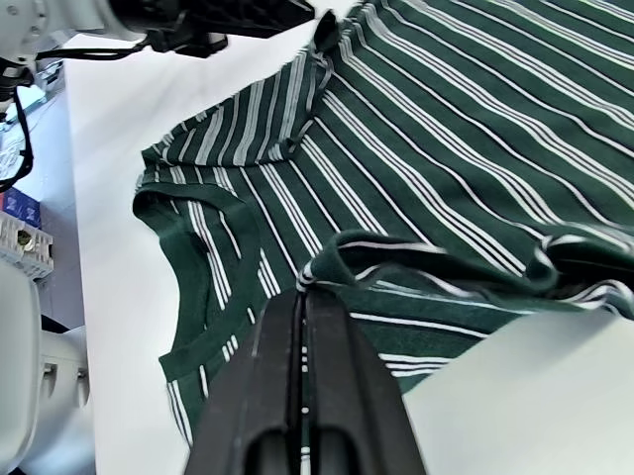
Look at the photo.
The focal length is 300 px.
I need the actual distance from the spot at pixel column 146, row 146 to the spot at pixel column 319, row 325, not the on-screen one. Approximately 347 mm.
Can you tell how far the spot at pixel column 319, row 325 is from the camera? Approximately 72 mm.
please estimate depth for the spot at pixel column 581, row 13 Approximately 214 mm.
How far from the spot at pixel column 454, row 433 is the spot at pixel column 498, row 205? Approximately 126 mm.
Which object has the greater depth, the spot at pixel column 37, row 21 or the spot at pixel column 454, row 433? The spot at pixel column 37, row 21.
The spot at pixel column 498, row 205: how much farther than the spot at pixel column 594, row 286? Approximately 54 mm.
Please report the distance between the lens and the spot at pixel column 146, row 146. Approximately 330 mm.
